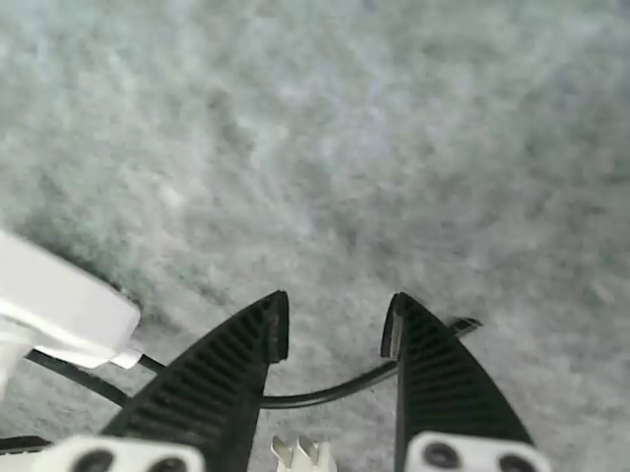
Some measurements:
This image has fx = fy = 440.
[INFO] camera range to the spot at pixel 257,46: 0.09 meters.
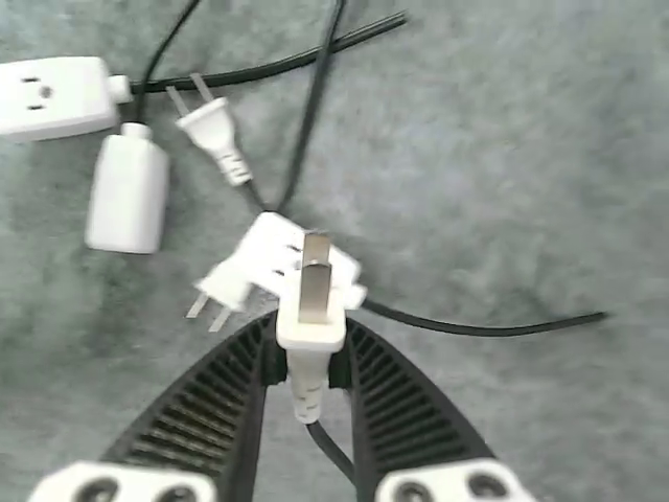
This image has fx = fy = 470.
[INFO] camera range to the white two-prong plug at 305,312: 0.12 meters.
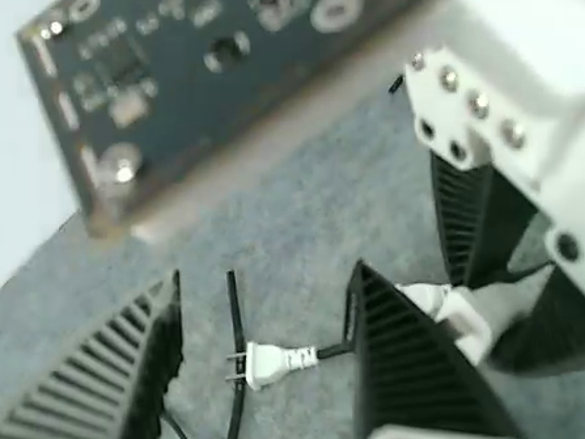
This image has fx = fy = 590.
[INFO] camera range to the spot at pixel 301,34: 0.07 meters.
